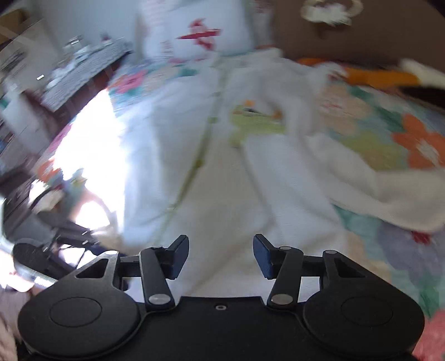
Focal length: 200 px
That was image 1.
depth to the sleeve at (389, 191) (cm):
22
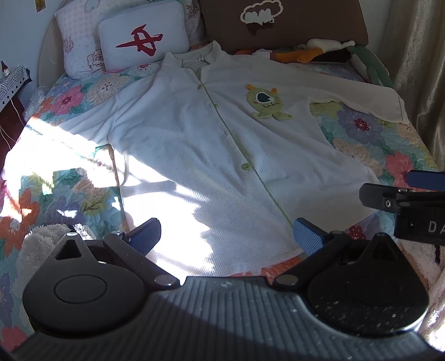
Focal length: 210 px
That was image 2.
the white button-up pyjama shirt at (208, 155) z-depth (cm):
41
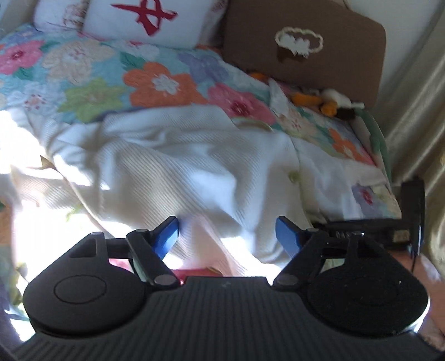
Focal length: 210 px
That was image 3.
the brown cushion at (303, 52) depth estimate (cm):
51
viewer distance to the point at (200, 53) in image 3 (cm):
51
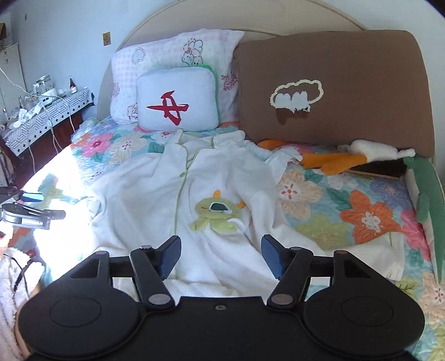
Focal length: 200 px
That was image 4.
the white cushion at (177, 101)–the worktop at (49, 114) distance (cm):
104
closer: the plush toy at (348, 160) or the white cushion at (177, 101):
plush toy
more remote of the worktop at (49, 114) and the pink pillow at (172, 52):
worktop
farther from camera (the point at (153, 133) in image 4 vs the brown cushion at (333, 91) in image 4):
point at (153, 133) in image 4
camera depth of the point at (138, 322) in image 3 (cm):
4
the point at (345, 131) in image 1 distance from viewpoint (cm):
32
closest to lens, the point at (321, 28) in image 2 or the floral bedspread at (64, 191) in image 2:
floral bedspread at (64, 191) in image 2
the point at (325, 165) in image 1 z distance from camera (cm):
29
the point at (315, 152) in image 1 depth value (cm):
31
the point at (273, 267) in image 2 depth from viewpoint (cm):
29
